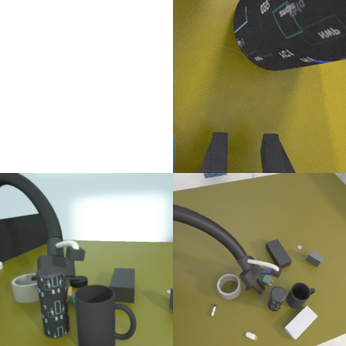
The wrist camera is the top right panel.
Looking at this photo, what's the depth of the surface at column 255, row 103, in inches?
5.6 in
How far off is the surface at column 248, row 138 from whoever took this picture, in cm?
14.0 cm
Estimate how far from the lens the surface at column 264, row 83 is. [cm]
14.4 cm
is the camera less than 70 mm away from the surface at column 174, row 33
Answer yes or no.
No
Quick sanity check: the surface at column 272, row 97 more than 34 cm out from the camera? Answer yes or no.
No
